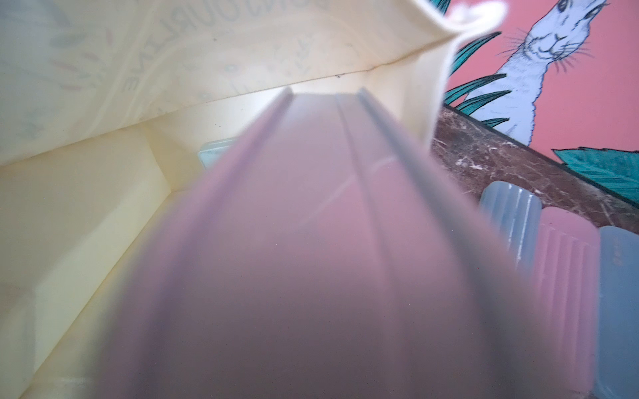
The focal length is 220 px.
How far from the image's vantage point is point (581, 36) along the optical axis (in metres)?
0.31

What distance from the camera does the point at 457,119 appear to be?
42.7 centimetres

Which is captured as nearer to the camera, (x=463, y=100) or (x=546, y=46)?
(x=546, y=46)

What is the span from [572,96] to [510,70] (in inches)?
3.72

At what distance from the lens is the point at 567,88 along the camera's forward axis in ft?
1.14

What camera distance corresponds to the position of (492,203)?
1.107 ft

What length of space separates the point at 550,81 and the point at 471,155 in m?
0.15

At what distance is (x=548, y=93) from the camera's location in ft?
1.20

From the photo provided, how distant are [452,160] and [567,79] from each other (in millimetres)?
188

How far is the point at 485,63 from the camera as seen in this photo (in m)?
0.40

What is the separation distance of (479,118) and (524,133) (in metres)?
0.08

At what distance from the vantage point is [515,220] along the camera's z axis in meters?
0.32

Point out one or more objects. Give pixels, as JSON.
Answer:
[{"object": "pink pencil case", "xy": [311, 258]}]

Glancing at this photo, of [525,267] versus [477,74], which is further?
[477,74]

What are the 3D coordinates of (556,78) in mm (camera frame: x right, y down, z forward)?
(375, -184, 348)

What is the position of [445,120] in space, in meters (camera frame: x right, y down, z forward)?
(0.247, -0.151, 0.427)

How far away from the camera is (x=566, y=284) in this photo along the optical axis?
0.949ft
